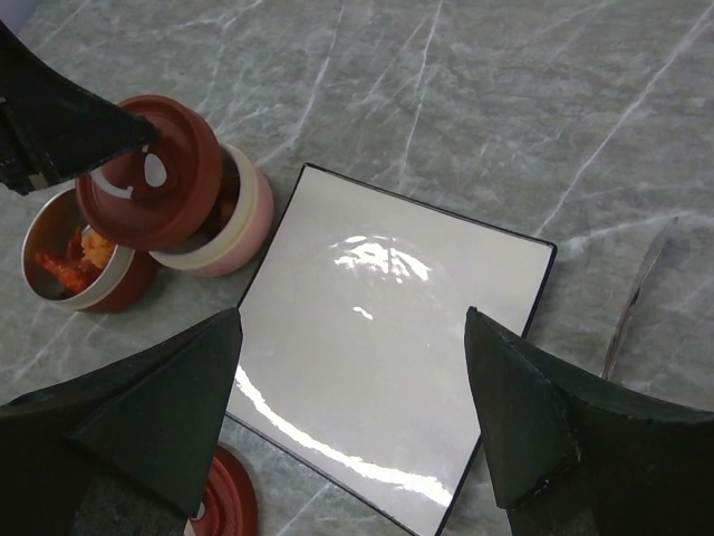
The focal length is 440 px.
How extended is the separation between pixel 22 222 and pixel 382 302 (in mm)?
431

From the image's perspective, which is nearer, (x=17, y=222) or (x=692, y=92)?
(x=692, y=92)

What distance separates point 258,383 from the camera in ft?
1.122

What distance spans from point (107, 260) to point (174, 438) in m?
0.348

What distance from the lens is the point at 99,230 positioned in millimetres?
321

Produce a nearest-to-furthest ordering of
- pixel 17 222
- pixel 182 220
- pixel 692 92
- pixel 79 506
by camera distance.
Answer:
1. pixel 79 506
2. pixel 182 220
3. pixel 692 92
4. pixel 17 222

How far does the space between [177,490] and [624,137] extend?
1.210ft

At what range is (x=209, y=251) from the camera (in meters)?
0.346

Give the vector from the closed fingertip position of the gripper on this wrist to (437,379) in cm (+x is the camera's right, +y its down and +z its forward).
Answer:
(5.7, 6.2, 16.3)

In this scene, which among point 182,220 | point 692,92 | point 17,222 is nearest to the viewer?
point 182,220

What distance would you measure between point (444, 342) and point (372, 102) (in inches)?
9.02

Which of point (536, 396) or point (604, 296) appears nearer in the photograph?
point (536, 396)

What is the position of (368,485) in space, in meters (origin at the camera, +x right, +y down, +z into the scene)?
(0.002, 0.151, 0.300)

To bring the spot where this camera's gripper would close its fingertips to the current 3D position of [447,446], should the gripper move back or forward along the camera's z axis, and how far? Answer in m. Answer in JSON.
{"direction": "forward", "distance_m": 0.145}

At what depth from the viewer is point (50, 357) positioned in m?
0.426

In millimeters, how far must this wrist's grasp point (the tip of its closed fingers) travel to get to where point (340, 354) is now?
194

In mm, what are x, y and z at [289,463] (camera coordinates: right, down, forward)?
(-59, 153, 337)

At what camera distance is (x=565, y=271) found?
0.320 meters

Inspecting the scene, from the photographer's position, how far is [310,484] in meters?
0.328

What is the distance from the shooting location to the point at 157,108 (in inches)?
12.48

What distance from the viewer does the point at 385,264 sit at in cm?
34.3

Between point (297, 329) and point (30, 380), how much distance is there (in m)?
0.291

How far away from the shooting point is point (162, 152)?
0.314 m

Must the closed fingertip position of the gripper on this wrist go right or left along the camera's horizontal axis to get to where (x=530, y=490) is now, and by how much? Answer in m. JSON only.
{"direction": "right", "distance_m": 0.038}

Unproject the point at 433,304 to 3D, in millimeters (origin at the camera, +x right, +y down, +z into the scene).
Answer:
(50, 29, 326)

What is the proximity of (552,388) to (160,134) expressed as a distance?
32.0cm

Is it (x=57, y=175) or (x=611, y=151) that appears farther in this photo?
(x=611, y=151)
